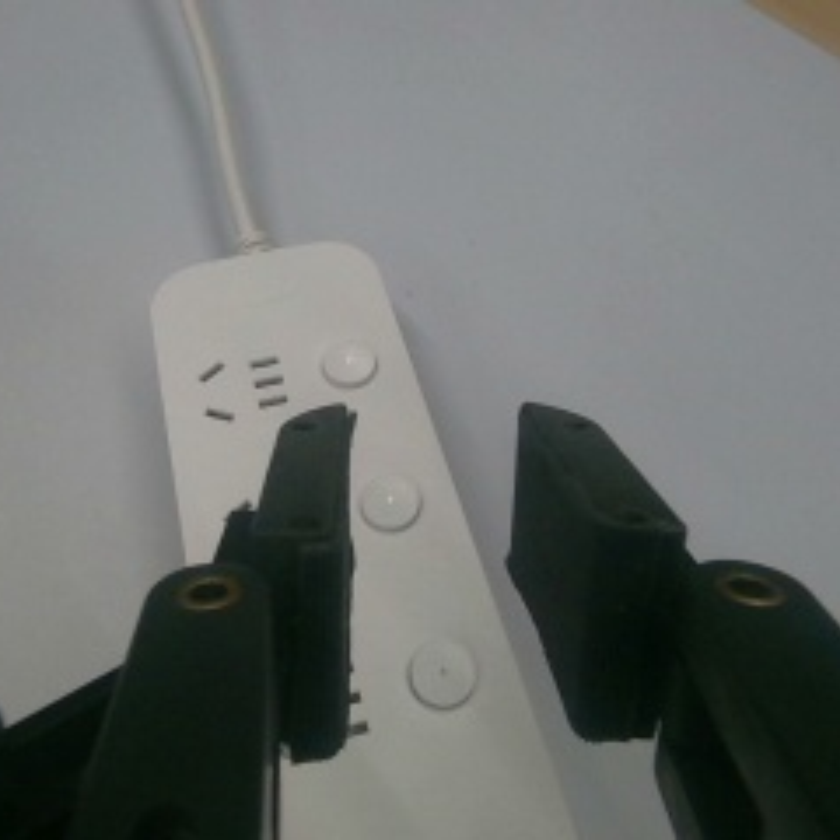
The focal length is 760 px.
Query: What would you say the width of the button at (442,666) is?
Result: about 0.6 inches
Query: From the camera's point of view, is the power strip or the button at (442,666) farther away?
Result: the power strip
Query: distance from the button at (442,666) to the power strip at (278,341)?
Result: about 3.8 inches
